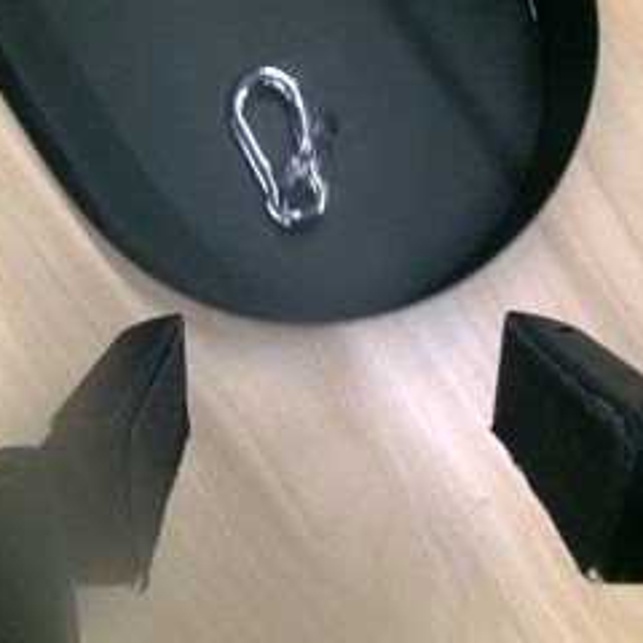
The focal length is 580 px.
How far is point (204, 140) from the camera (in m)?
0.180
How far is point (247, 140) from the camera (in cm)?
18.1
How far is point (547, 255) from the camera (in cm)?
18.8
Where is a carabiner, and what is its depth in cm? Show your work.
Pixel: (301, 186)
Edge pixels: (251, 69), (307, 220)
Apparent span = sqrt((307 - 251)**2 + (220 - 69)**2) = 161 px
Physical span ~ 5.0 cm
Depth = focal length * physical span / apparent span = 580 * 5.0 / 161 = 18.0 cm
